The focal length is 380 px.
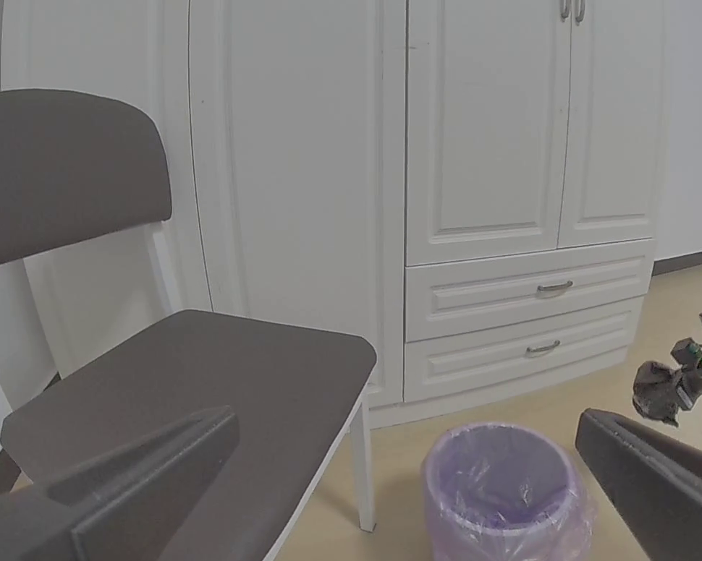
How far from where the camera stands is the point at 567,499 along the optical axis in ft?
1.448

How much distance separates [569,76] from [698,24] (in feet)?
5.243

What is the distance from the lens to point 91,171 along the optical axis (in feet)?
1.517

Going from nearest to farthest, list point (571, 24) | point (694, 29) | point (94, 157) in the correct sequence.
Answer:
1. point (94, 157)
2. point (571, 24)
3. point (694, 29)

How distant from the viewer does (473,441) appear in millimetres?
613

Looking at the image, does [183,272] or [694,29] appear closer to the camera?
[183,272]

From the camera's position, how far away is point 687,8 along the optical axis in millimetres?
1099

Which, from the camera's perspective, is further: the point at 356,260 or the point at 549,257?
the point at 549,257

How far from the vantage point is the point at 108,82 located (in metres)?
0.558

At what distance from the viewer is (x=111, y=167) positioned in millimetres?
491

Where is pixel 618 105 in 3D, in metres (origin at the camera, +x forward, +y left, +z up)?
(0.717, -0.657, 0.423)

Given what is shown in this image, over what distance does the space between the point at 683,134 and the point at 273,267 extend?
2.063m

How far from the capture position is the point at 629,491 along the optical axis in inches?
2.37

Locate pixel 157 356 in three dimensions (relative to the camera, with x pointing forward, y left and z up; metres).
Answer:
(0.504, 0.271, -0.110)

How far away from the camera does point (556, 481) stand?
507mm

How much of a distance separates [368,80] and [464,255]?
1.376 ft

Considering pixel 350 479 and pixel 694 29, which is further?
pixel 694 29

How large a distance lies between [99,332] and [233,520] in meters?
0.618

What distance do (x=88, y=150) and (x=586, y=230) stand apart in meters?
1.042

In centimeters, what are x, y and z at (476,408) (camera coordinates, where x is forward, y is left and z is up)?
(99.0, -33.9, -36.2)

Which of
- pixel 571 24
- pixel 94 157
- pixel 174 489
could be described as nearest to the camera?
pixel 174 489

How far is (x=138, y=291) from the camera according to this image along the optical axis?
0.699 meters

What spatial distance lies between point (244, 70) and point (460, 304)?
2.170 feet
